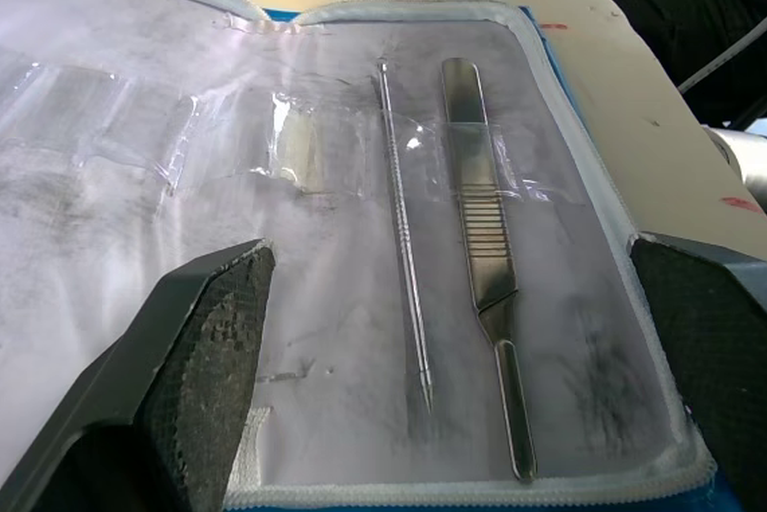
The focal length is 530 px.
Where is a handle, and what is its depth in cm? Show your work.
Position in the image: (524, 460)
Edges: (503, 340), (527, 481)
Size in pixels = √((527 − 503)² + (481 − 340)²) = 143 px
True size ≈ 2.3 cm
Depth = focal length × true size / size in pixels = 530 × 2.3 / 143 = 8.5 cm
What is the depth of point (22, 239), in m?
0.10
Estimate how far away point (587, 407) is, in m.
0.09
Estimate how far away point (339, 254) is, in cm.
10.9
